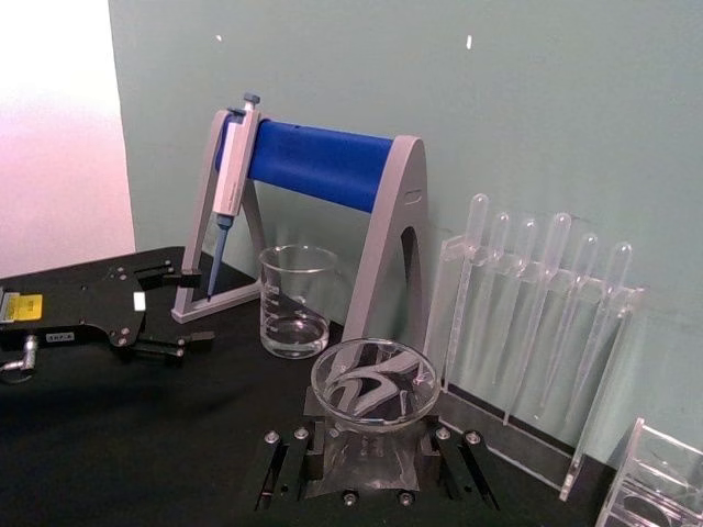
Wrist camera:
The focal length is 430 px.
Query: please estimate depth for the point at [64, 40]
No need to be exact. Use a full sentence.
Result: The camera sees the point at [64, 40] at a depth of 0.82 metres.
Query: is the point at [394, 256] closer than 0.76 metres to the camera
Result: Yep
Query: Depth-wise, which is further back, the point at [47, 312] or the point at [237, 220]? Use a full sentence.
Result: For the point at [47, 312] versus the point at [237, 220], the deeper object is the point at [237, 220].
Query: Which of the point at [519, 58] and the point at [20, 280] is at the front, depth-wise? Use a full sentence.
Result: Of the point at [519, 58] and the point at [20, 280], the one in front from the camera's view is the point at [519, 58].
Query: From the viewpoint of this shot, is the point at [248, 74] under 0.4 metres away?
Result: Nope
